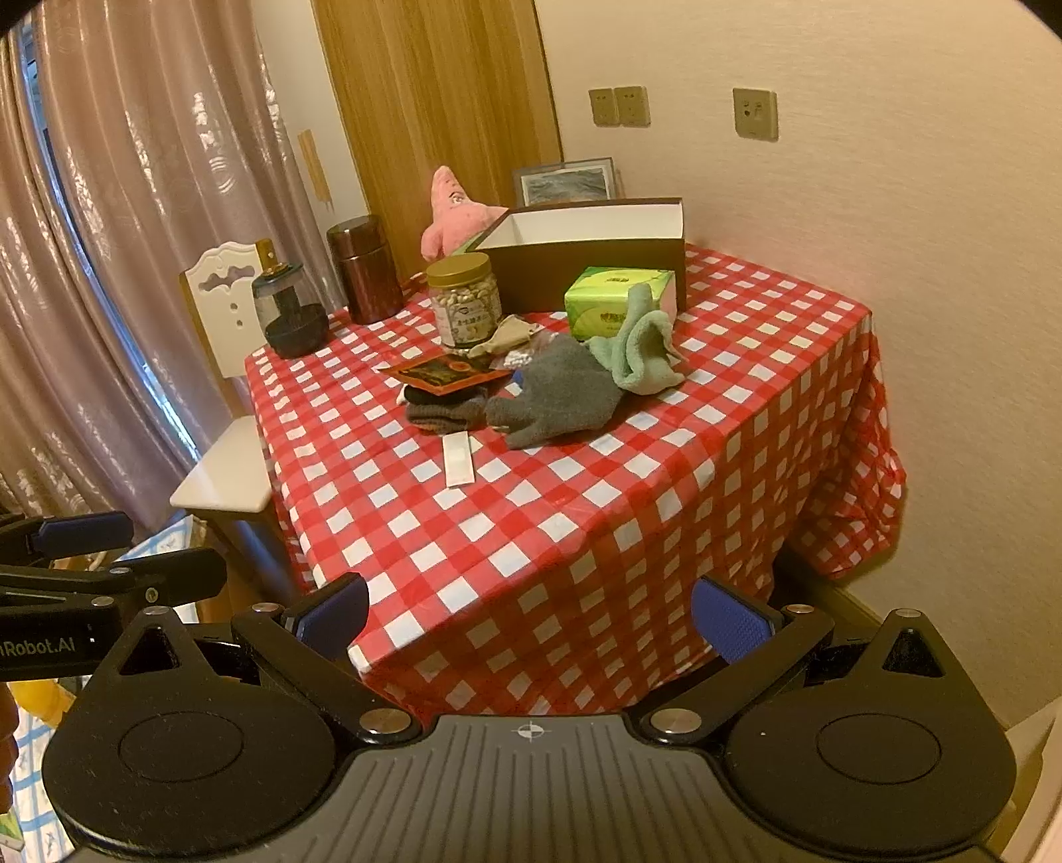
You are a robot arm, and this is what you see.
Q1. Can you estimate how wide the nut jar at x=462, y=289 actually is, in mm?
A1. 95 millimetres

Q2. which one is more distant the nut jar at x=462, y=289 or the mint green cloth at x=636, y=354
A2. The nut jar

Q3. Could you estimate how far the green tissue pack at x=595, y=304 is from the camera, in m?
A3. 0.629 metres

